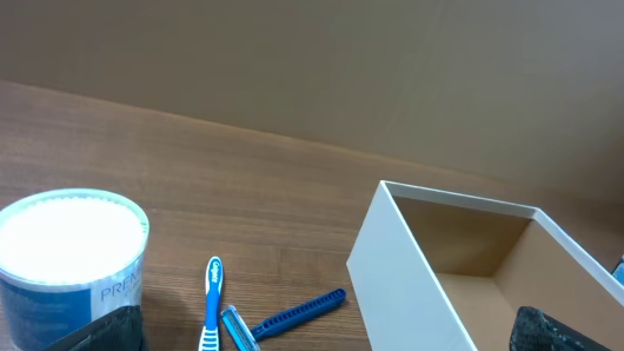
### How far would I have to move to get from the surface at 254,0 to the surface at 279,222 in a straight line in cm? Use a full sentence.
The distance separating the surface at 254,0 and the surface at 279,222 is roughly 30.4 centimeters.

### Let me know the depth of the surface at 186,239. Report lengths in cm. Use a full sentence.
The depth of the surface at 186,239 is 36.0 centimeters.

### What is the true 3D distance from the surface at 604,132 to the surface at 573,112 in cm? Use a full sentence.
Going straight from the surface at 604,132 to the surface at 573,112 covers 9.5 centimeters.

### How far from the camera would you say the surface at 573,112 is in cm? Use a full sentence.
The camera is separated from the surface at 573,112 by 66.6 centimeters.

